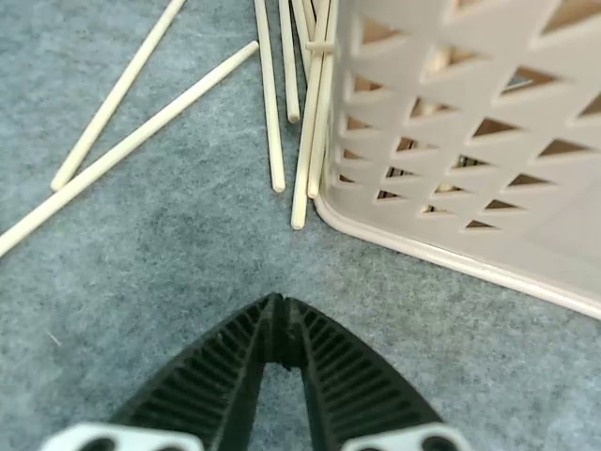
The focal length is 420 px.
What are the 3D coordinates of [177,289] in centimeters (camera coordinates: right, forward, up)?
(-5.1, 16.2, -2.4)

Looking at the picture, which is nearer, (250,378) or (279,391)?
(250,378)

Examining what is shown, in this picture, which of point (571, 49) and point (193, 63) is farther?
point (193, 63)

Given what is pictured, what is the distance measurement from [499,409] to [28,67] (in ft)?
0.849

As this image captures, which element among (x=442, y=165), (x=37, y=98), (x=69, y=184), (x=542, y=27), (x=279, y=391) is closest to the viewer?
(x=542, y=27)

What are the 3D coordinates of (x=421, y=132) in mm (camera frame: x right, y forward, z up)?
(29, 110, 24)

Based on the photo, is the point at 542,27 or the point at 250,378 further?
the point at 250,378

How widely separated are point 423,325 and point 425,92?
93 millimetres

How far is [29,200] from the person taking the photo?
17.7cm

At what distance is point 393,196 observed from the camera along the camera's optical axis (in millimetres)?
150

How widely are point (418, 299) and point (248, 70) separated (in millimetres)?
140

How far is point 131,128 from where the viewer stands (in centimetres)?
19.7

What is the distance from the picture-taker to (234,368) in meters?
0.097

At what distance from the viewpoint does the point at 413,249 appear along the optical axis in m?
0.168

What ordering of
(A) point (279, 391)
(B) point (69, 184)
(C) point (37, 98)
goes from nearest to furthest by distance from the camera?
(A) point (279, 391), (B) point (69, 184), (C) point (37, 98)

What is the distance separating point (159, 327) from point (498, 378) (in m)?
0.124

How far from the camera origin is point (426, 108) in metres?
0.104

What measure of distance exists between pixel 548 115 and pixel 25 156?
20.1 cm

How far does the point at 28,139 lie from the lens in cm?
19.1

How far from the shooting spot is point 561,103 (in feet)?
0.286

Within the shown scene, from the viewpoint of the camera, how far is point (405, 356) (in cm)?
15.4

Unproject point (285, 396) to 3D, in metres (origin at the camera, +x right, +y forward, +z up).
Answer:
(-0.009, 0.147, -0.059)

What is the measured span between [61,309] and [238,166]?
0.292ft
